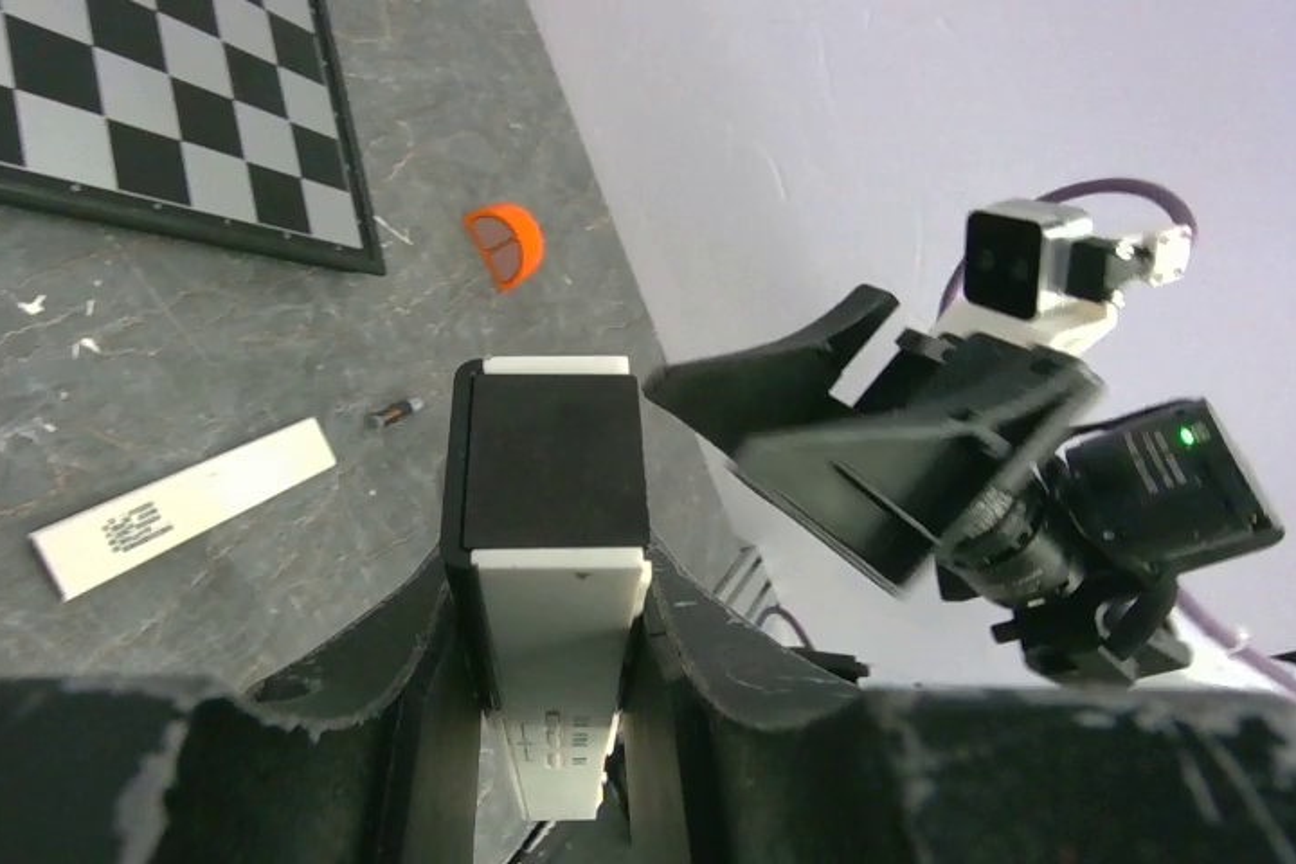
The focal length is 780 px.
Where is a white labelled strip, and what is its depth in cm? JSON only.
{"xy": [123, 531], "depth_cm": 31.3}
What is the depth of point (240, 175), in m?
0.395
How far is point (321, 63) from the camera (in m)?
0.472
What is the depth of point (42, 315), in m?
0.316
